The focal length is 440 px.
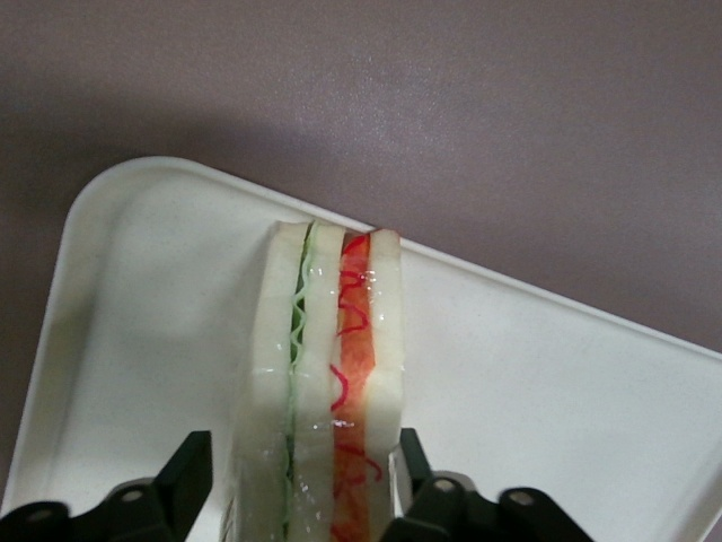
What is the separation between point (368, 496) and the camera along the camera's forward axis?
0.419 feet

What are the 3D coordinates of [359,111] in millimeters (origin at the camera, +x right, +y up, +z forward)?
(-2, 63, 165)

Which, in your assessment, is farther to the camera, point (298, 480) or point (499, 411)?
point (499, 411)

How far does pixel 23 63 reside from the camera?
0.461ft

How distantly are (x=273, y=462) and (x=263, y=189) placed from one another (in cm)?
9.5

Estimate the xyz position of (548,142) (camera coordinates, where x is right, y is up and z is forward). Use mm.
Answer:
(78, 57, 184)

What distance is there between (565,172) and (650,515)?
227 mm

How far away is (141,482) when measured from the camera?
0.115 meters

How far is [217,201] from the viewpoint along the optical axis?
0.531ft

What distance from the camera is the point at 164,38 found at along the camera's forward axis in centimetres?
14.6

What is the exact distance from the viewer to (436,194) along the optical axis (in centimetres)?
18.1

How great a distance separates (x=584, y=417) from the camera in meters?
0.234

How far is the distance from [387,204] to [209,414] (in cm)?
11.7

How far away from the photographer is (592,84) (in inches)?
7.10

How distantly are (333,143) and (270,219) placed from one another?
0.038 m

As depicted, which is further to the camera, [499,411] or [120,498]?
[499,411]

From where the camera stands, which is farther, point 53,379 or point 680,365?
point 680,365
